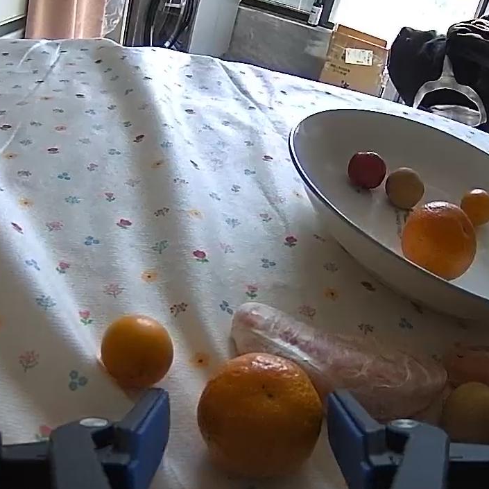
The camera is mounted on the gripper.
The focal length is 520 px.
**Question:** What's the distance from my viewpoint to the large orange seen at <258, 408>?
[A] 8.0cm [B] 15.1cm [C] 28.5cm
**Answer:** B

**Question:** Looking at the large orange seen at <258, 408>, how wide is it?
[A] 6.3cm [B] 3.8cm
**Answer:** B

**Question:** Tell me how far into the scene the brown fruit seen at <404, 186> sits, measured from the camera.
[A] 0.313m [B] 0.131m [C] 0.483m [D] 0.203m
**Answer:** A

